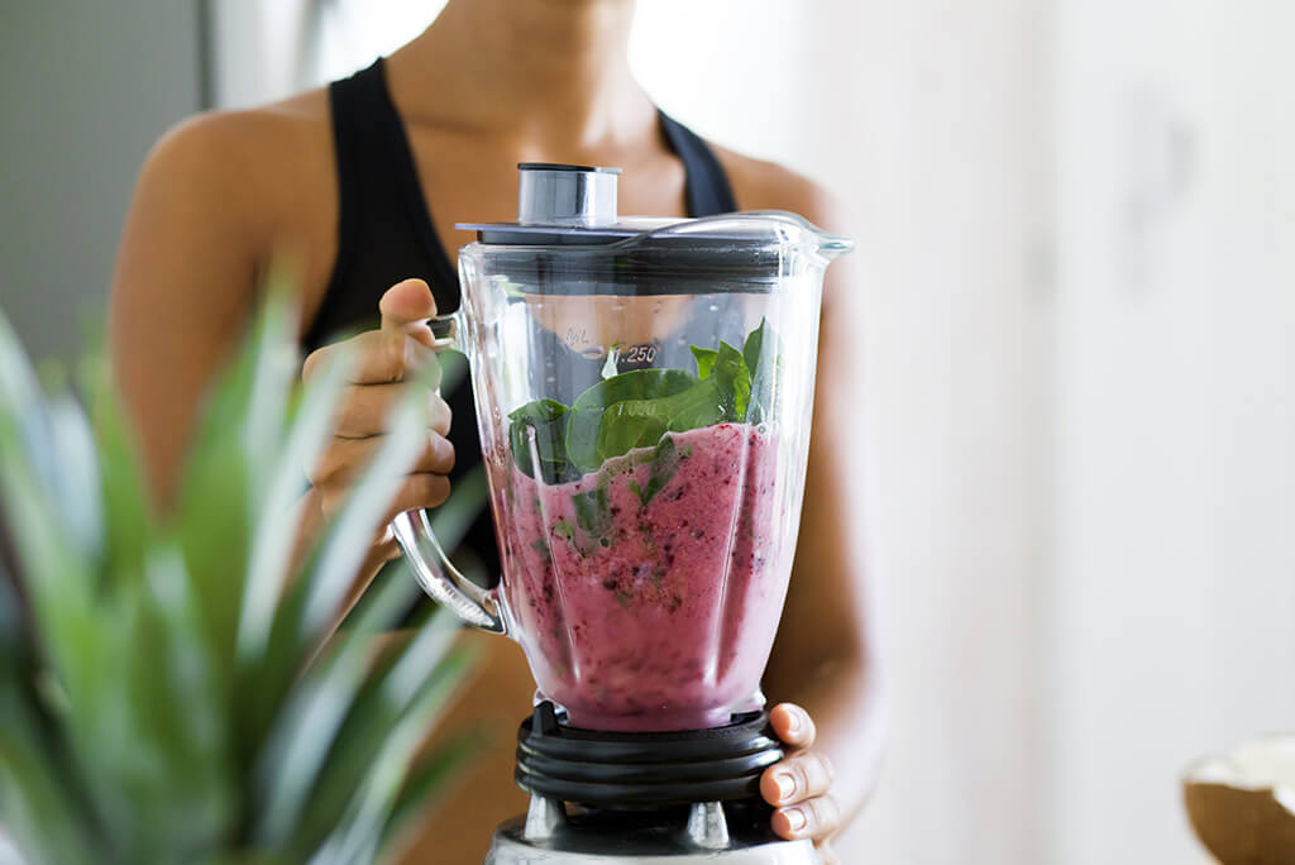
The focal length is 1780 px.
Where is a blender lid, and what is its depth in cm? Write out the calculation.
Pixel: (635, 244)
Opposite edges: (455, 224), (845, 252)
Apparent span = √((845 − 455)² + (252 − 224)²) = 391 px
Real span ≈ 16.8 cm
Depth = focal length × real span ÷ apparent span = 1780 × 16.8 ÷ 391 = 76.5 cm
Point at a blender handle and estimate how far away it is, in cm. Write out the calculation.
Pixel: (430, 546)
Opposite edges: (430, 321), (459, 616)
Apparent span = √((459 − 430)² + (616 − 321)²) = 296 px
Real span ≈ 13.6 cm
Depth = focal length × real span ÷ apparent span = 1780 × 13.6 ÷ 296 = 81.8 cm
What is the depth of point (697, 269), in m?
0.772
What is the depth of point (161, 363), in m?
1.113
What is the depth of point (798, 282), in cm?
80.6
